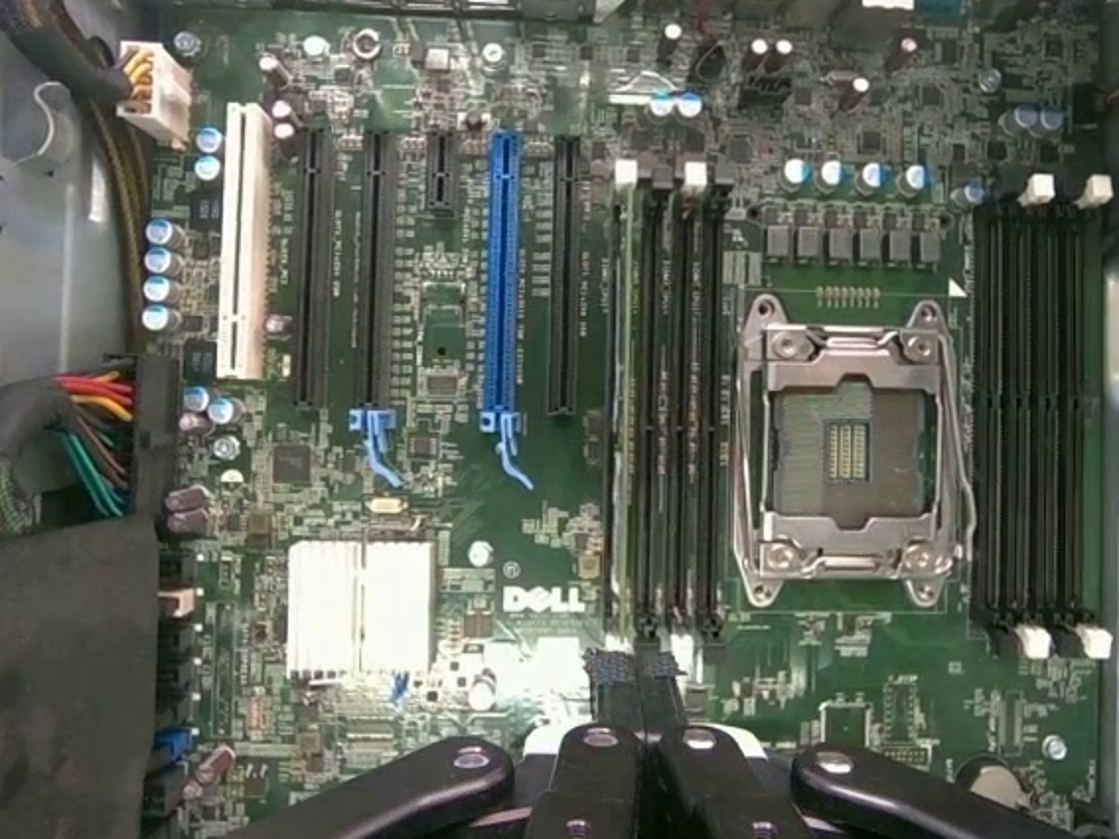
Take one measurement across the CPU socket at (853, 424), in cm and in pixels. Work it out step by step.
Real span ≈ 8.4 cm
Edge pixels: (853, 326), (853, 579)
Apparent span = 579 - 326 = 253 px
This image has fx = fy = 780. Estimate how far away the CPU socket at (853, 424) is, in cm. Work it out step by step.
Depth = focal length · real span / apparent span = 780 · 8.4 / 253 = 25.9 cm
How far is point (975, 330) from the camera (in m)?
0.27
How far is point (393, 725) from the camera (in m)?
0.25
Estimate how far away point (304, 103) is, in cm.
25.5
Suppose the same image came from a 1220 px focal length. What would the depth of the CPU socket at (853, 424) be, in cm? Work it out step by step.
Depth = focal length · real span / apparent span = 1220 · 8.4 / 253 = 40.5 cm
